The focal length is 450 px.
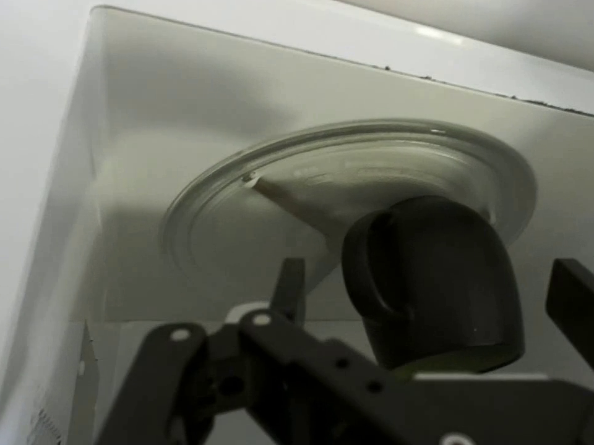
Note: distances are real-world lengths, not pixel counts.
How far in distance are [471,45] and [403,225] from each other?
0.11 metres

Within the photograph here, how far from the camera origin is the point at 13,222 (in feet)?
0.43

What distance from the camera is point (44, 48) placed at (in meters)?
0.16

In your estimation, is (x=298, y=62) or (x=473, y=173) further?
(x=473, y=173)

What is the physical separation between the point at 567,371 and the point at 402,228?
0.22m

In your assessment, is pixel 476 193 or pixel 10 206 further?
pixel 476 193

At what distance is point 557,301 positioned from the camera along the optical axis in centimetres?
14.6

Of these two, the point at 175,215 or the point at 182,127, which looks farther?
the point at 175,215

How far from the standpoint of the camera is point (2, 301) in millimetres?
120

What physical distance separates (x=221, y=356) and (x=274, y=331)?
0.046ft

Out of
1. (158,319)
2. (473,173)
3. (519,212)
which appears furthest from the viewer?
(158,319)

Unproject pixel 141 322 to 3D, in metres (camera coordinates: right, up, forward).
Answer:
(-0.149, -0.097, 0.454)

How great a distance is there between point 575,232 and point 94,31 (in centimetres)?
34.8

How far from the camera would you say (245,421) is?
17.25 inches

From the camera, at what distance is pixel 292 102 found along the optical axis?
0.23 meters

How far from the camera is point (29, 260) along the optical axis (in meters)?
0.13

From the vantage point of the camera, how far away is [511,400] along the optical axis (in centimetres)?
8.6

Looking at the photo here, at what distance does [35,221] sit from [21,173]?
1.6 centimetres

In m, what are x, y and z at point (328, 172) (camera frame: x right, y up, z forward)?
(0.019, 0.030, 0.272)

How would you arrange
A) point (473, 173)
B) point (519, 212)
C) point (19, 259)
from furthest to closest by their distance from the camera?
1. point (519, 212)
2. point (473, 173)
3. point (19, 259)

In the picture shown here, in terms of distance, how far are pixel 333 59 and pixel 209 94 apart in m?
0.06

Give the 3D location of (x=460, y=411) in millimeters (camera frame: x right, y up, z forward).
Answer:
(30, -35, 81)

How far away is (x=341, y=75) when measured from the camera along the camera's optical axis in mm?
211
